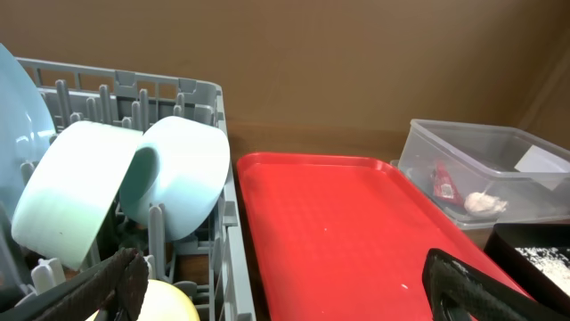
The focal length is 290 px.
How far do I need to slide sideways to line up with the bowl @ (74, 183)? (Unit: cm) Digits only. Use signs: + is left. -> 13.7
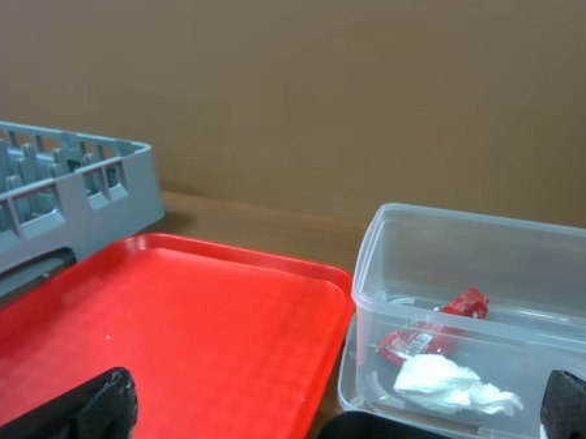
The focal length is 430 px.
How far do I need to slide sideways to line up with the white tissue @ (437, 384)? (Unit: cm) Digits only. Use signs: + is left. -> -6.8
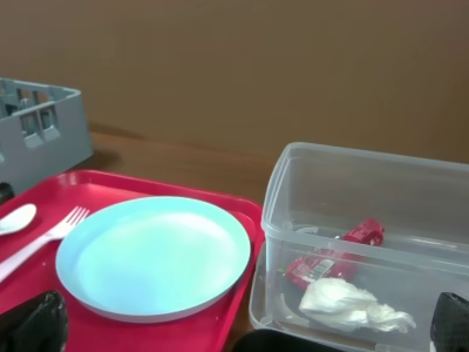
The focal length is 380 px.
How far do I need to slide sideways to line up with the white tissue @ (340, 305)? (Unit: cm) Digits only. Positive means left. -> -7.0
